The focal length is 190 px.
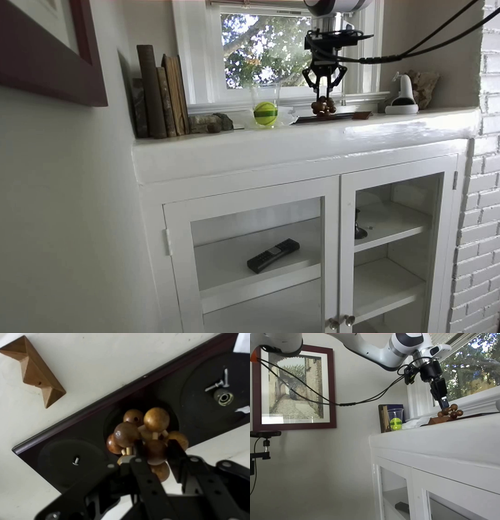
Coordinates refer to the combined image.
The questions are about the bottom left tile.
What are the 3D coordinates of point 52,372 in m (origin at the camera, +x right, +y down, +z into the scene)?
(-0.073, -0.055, 0.191)

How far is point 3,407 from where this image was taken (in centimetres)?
20.8

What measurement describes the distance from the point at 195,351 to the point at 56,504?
0.574ft

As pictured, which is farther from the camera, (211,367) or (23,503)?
(23,503)

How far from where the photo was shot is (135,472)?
11.0 cm

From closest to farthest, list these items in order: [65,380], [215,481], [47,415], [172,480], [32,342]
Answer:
[215,481], [32,342], [65,380], [47,415], [172,480]

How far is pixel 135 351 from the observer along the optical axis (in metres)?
0.186

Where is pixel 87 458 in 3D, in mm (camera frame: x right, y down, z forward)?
(-48, 42, 244)

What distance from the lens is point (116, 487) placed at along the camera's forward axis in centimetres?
11.8

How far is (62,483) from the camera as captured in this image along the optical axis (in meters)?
0.265

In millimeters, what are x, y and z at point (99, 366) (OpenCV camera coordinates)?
(-26, -61, 191)

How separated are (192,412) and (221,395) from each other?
3.4 cm

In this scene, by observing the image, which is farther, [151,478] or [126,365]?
[126,365]

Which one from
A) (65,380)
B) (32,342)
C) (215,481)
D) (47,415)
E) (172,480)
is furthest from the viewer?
(172,480)

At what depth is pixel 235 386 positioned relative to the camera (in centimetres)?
20.6

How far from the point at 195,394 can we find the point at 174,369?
3.8 cm

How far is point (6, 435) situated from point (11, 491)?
0.352ft

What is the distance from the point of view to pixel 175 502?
0.298 feet

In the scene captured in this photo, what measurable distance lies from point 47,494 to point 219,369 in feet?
0.937

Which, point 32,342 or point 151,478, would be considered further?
point 32,342

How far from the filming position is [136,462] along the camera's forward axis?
12.5 cm

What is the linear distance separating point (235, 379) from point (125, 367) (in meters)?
0.116

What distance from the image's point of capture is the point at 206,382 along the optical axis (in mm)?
202
